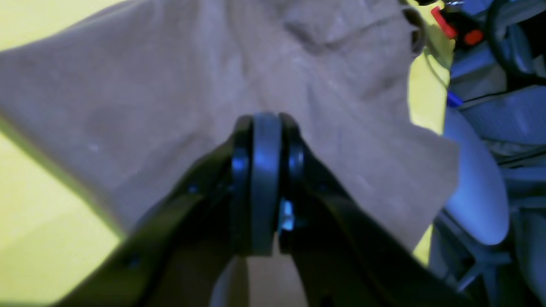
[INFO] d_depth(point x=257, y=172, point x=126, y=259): 3.2 cm.
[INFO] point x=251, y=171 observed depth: 9.4 cm.
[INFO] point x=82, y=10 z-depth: 14.5 cm.
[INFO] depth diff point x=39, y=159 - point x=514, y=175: -125.7 cm.
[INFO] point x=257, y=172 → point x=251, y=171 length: 0.2 cm.
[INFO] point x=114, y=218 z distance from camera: 12.5 cm.
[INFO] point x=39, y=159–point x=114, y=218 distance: 3.4 cm.
